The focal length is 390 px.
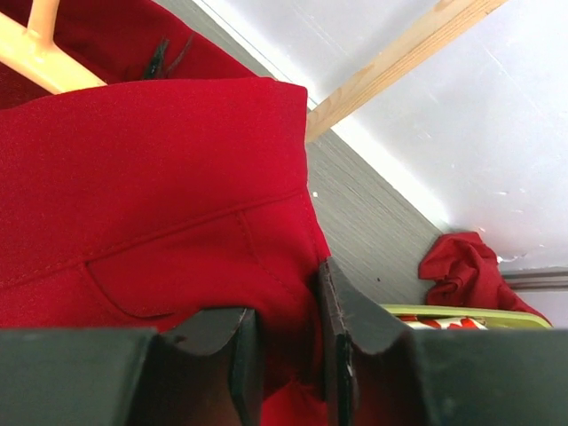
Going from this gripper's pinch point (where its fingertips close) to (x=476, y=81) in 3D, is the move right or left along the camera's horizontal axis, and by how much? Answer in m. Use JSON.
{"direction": "right", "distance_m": 0.221}

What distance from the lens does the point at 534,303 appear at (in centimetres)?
65.5

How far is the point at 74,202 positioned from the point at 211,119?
1.73 inches

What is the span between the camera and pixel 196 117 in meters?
0.113

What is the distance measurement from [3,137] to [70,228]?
29 mm

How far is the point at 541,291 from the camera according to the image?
65.2 cm

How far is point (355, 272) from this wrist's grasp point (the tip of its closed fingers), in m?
0.422

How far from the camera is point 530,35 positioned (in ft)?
1.213

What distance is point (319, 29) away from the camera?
50.0 centimetres

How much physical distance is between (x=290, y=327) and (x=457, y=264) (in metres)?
0.584

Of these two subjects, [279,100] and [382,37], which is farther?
[382,37]

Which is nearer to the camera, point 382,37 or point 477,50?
point 477,50

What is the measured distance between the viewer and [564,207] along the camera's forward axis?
0.505 meters

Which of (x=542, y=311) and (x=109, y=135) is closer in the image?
(x=109, y=135)

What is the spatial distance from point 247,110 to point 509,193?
21.19 inches

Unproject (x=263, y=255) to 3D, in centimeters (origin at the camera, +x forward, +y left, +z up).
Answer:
(11.5, 0.6, -1.3)

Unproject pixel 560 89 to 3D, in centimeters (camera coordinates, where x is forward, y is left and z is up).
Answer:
(39.3, -29.4, 13.2)

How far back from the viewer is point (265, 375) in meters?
0.112

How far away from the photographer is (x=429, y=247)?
627 millimetres

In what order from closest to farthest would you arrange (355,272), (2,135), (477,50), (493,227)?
(2,135), (477,50), (355,272), (493,227)

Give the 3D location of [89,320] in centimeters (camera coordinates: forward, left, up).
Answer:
(10.6, 5.3, -2.9)

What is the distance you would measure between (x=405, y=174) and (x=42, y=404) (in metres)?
0.624

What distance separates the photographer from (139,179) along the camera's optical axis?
10.7 cm

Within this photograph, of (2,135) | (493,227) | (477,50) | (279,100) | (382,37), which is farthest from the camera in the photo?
(493,227)

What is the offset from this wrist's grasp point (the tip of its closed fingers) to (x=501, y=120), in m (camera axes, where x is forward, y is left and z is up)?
(0.308, -0.263, 0.134)

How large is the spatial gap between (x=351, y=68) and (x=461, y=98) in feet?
0.494

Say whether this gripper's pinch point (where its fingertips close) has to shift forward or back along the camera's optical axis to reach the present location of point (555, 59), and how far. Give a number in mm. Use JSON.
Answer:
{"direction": "forward", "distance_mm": 224}
